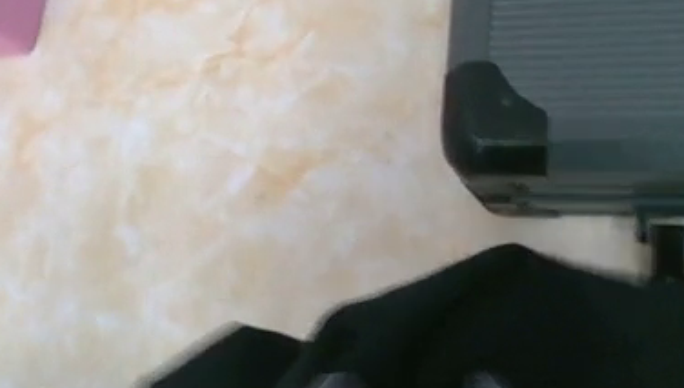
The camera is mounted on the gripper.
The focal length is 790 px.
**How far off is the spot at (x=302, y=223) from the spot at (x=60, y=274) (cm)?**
Approximately 17.8 cm

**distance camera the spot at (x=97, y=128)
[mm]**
Approximately 565 mm

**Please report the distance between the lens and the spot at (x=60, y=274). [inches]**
Approximately 21.7 in

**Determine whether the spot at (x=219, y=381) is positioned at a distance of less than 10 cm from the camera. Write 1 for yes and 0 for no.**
0

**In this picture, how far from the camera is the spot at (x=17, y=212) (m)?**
Approximately 0.575 m

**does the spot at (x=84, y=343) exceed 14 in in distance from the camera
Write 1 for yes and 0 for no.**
1

